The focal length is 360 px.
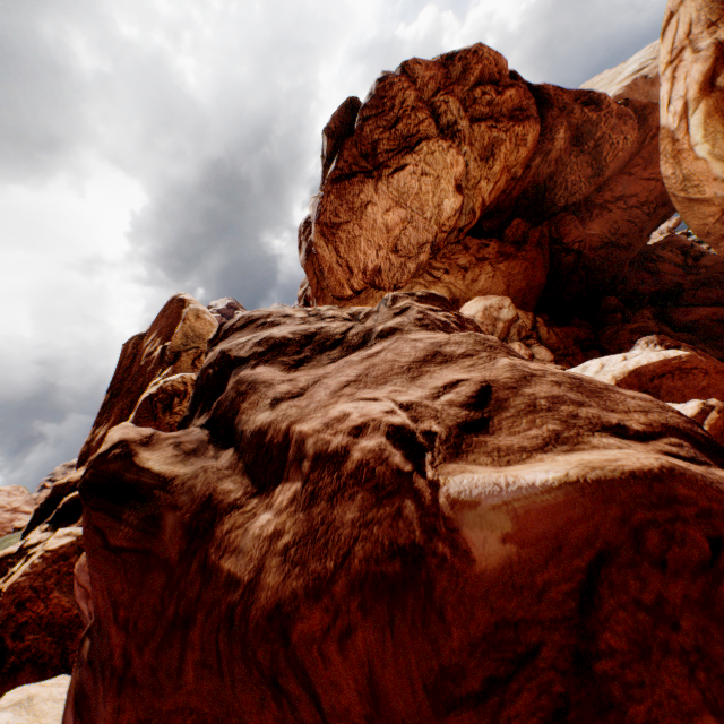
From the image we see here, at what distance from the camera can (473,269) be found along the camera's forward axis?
112 feet

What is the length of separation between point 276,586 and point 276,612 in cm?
33

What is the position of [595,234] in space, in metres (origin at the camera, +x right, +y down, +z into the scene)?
(22.12, -12.05, 34.28)

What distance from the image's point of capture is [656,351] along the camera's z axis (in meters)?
13.5

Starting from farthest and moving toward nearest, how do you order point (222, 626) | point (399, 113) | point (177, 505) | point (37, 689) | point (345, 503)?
point (399, 113)
point (37, 689)
point (177, 505)
point (222, 626)
point (345, 503)

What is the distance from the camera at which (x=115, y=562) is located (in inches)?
303

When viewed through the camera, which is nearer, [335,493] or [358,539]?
[358,539]

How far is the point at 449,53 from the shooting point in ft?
89.0

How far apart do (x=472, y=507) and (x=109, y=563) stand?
309 inches

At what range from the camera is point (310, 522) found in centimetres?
579

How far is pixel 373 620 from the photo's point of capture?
15.7 ft

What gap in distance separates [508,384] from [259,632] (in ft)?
19.5

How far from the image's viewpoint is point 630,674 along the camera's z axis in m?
3.88

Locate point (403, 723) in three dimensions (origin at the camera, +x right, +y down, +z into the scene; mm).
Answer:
(541, 4735, 4742)

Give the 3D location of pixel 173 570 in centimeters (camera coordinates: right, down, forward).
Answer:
(-379, 420, 728)

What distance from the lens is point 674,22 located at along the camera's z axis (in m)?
16.6

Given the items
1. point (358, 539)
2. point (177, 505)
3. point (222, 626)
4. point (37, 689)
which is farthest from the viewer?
point (37, 689)

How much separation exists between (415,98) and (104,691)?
33642 millimetres

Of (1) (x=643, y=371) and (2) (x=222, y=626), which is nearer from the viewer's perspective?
(2) (x=222, y=626)

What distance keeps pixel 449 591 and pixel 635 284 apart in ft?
155

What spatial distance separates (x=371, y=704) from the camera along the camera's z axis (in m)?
4.84

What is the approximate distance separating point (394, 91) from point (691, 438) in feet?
98.2

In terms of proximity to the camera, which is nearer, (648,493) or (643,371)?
(648,493)
